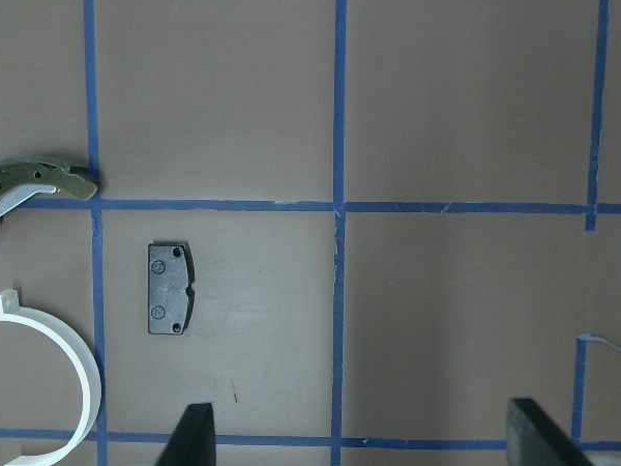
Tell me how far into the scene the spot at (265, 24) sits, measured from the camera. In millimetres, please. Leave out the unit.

456

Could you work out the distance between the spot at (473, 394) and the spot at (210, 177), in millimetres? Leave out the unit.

338

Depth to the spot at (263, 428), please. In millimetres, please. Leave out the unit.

488

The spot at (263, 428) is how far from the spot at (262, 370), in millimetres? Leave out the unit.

61

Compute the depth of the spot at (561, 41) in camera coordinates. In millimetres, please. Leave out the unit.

446

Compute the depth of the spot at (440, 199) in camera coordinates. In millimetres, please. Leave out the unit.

463

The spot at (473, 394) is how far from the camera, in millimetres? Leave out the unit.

477

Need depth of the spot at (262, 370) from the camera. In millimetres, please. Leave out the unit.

483

